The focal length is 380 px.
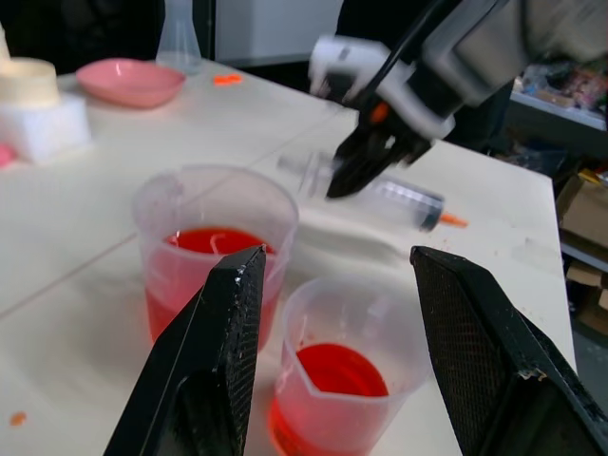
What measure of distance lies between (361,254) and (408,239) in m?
0.070

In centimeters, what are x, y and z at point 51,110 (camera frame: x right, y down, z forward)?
(-26.7, -12.9, 39.4)

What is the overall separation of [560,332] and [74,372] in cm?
39.5

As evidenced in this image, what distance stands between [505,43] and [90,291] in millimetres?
335

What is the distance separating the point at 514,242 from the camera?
450 mm

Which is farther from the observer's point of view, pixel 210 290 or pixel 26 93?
pixel 26 93

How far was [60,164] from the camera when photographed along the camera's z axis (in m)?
0.410

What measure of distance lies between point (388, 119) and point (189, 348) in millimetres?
251

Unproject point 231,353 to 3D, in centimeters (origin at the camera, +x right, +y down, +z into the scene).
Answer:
(-1.2, 2.1, 6.4)

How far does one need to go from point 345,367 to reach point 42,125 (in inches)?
15.49

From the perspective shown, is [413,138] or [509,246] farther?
[509,246]

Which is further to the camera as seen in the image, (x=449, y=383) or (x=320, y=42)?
(x=320, y=42)

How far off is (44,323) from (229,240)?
138mm

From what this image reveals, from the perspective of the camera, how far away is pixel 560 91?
1.340m

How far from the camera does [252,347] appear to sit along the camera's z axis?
0.080 m

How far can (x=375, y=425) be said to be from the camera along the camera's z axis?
0.601ft

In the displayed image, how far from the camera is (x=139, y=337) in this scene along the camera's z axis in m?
0.258

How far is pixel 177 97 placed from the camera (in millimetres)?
619

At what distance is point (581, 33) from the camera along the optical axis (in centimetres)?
21.5

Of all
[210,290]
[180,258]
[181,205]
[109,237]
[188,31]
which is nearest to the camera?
[210,290]

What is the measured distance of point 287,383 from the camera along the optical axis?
7.50 inches

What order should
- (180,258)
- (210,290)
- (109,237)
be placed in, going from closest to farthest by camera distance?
(210,290) → (180,258) → (109,237)

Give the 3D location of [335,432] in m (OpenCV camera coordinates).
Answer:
(0.016, 0.098, 0.181)
